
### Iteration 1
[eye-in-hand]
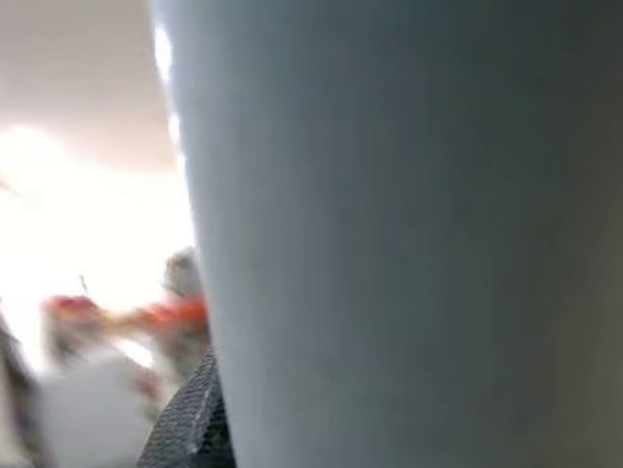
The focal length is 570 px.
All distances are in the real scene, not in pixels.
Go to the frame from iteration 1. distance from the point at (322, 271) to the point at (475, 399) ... 0.02 m.

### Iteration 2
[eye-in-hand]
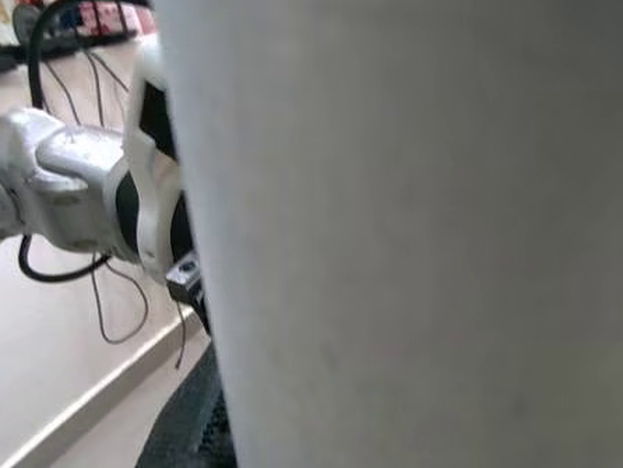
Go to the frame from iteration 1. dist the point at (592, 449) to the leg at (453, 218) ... 0.03 m.
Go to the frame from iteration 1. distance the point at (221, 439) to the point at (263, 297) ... 0.02 m.
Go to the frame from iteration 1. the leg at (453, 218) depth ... 0.04 m.
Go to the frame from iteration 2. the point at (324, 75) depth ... 0.04 m.
